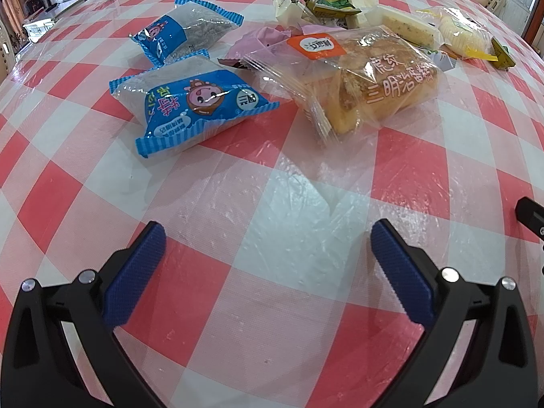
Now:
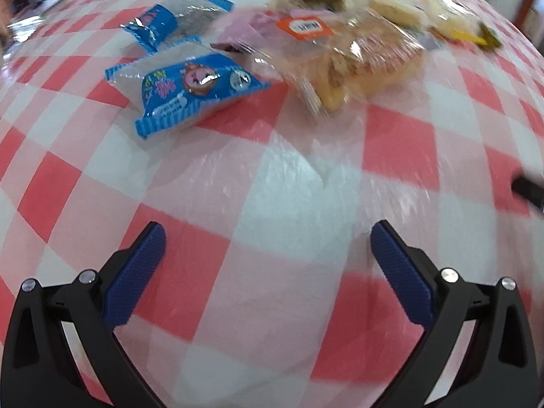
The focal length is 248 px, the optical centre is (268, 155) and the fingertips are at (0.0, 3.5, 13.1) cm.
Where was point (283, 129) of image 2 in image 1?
[291, 151]
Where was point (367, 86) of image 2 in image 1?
[379, 108]
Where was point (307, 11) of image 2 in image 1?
[319, 27]
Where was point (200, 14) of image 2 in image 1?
[209, 27]
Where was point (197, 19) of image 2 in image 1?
[206, 32]
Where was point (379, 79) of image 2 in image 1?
[392, 102]
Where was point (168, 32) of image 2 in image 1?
[176, 44]
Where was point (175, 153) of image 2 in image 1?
[177, 173]
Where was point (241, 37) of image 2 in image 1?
[250, 53]
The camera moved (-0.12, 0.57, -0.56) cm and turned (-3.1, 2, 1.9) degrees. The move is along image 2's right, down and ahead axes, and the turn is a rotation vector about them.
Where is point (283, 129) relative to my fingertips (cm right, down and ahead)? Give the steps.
Same point in image 1: (291, 151)
Lens distortion: small
With the camera's turn undone = (291, 151) rotated by (3.1, -2, -1.9) degrees = (282, 137)
Shift in y = 137 − 129 = 8 px, too small to triangulate
Estimated depth ≈ 15.0 cm
Right of the camera = (x − centre x) × depth ÷ focal length = (283 − 268) × 15.0 ÷ 248 = 0.9 cm
Down from the camera = (y − centre y) × depth ÷ focal length = (129 − 155) × 15.0 ÷ 248 = -1.6 cm
From the fingertips = (right, down, depth) − fingertips = (0.9, -1.6, 15.0) − (0.0, 3.5, 13.1) = (0.9, -5.1, 1.9) cm
Between the fingers? no
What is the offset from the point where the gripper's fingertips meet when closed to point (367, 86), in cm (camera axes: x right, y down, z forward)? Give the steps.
Same point in image 1: (379, 108)
Lens distortion: small
With the camera's turn undone = (379, 108) rotated by (3.1, -2, -1.9) degrees = (368, 91)
Shift in y = 91 − 86 = 5 px, too small to triangulate
Estimated depth ≈ 13.7 cm
Right of the camera ≈ 5.9 cm
Down from the camera ≈ -4.2 cm
From the fingertips = (right, down, depth) − fingertips = (5.9, -4.2, 13.7) − (0.0, 3.5, 13.1) = (5.9, -7.7, 0.6) cm
Between the fingers? no
